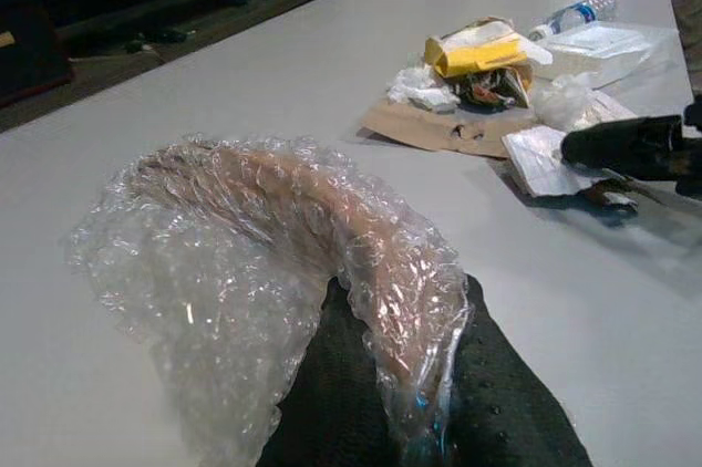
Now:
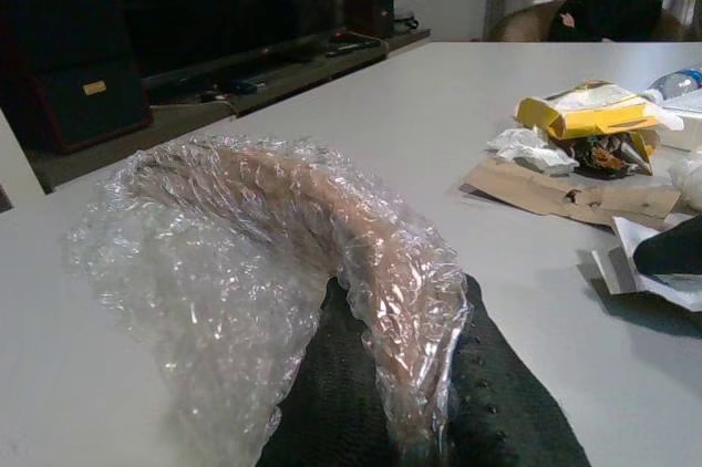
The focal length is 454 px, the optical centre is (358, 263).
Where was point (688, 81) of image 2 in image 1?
[577, 15]
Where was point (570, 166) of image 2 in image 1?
[453, 103]
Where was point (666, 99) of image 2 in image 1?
[557, 33]
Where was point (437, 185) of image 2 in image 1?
[332, 127]
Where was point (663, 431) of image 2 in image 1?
hidden
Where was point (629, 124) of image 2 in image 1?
[502, 60]
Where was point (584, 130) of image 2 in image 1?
[464, 67]
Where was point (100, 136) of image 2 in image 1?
[16, 94]
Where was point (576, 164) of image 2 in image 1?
[457, 101]
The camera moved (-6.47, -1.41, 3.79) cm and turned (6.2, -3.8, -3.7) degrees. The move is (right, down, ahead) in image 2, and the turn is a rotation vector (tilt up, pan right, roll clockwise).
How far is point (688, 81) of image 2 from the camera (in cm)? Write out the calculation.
Same point in image 1: (577, 15)
Lens distortion: small
Without the rotation = (577, 15) rotated by (-6.2, 3.8, 3.7) degrees = (617, 83)
Shift in x = 617 - 688 = -71 px
Pixels from centre = 617 - 358 = 259 px
Depth = (focal length · move right - pixels from centre · move ahead) / shift = (454 · (-6.47) - 259 · 3.79) / (-71) = (-2937.38 - 981.61) / (-71) = -3918.99 / (-71) = 55.2 cm
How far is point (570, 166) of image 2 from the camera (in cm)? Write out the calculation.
Same point in image 1: (453, 103)
Lens distortion: small
Without the rotation = (453, 103) rotated by (-6.2, 3.8, 3.7) degrees = (490, 161)
Shift in x = 490 - 570 = -80 px
Pixels from centre = 490 - 358 = 132 px
Depth = (focal length · move right - pixels from centre · move ahead) / shift = (454 · (-6.47) - 132 · 3.79) / (-80) = (-2937.38 - 500.28) / (-80) = -3437.66 / (-80) = 43.0 cm
